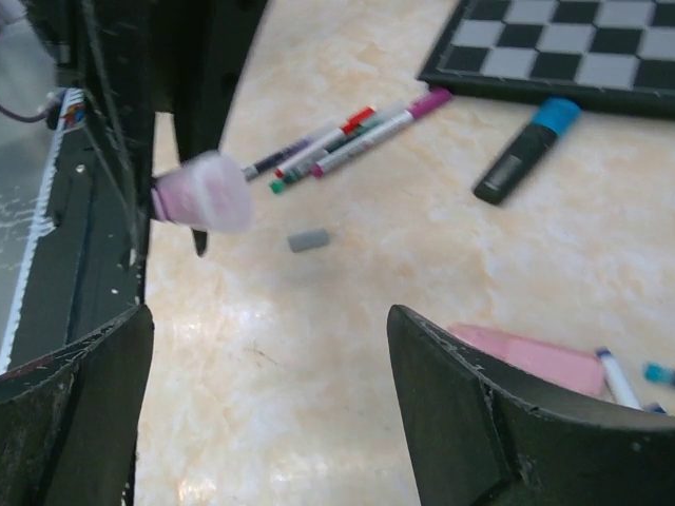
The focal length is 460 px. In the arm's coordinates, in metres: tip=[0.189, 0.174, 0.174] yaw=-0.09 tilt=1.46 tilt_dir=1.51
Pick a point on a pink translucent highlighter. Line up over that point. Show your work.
Pink translucent highlighter: pixel (569, 368)
Spot straight below the gripper: (335, 434)
Offset right in the image ≈ 0.137 m
Offset up in the image ≈ 0.023 m
Image right, in the arm's axes = (cos(yaw), sin(yaw)) = (cos(-0.09), sin(-0.09)) = (0.996, -0.090)
Image up, in the arm's axes = (-sin(yaw), cos(yaw)) = (0.090, 0.996)
Move = offset right × image right + offset up × image up = 0.137 × (0.996, -0.090) + 0.023 × (0.090, 0.996) = (0.139, 0.011) m
Target = tip + move = (0.189, 0.174) + (0.139, 0.011) = (0.328, 0.185) m
Distance to move = √(0.139² + 0.011²) = 0.139 m
Lined up before the move (within 0.02 m)? 0.139 ≥ 0.02, so no
